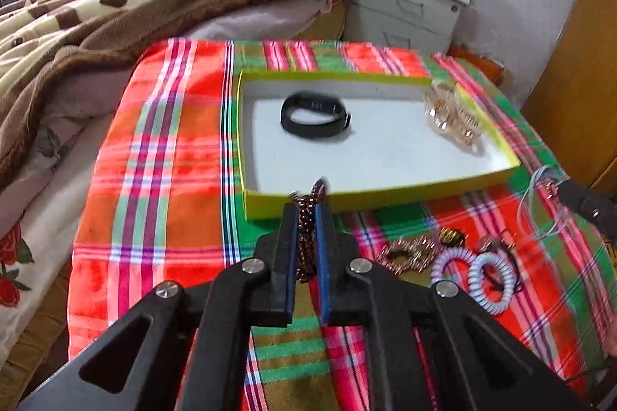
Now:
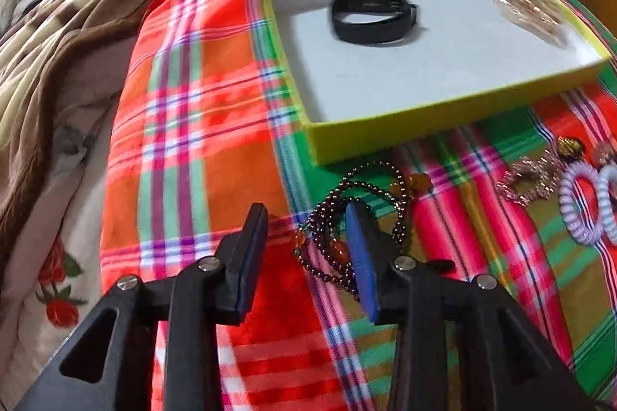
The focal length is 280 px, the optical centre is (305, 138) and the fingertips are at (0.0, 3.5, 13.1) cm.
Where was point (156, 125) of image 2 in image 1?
[137, 161]
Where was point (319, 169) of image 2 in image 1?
[248, 222]
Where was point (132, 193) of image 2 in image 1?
[111, 207]
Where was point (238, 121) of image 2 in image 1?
[198, 176]
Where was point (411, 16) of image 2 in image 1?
[345, 122]
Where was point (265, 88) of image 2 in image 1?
[222, 156]
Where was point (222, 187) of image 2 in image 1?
[179, 220]
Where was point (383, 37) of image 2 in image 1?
[319, 133]
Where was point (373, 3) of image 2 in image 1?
[319, 106]
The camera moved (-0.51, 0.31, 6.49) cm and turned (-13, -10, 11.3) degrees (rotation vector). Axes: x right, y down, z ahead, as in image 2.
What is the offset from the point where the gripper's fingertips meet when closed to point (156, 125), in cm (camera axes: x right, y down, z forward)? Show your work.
Match in image 1: (137, 161)
Lens distortion: too large to triangulate
Depth: about 16.7 cm
Right of the camera: about -9.9 cm
Down from the camera: about -0.9 cm
From the fingertips = (right, down, depth) - fingertips = (-9.9, -0.9, 16.7) - (0.0, 3.5, 13.1) = (-9.9, -4.4, 3.6) cm
If I closed now, would that point be between the fingertips? no
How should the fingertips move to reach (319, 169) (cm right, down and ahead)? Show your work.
Match in image 1: (248, 222)
Lens distortion: too large to triangulate
Depth: about 13.9 cm
Right of the camera = (x - centre x) * depth / focal length = (319 - 305) * 13.9 / 280 = 0.7 cm
Down from the camera = (y - centre y) * depth / focal length = (169 - 138) * 13.9 / 280 = 1.5 cm
From the fingertips = (right, down, depth) - fingertips = (0.7, 1.5, 13.9) - (0.0, 3.5, 13.1) = (0.7, -2.0, 0.8) cm
If I closed now, would that point be between the fingertips? maybe
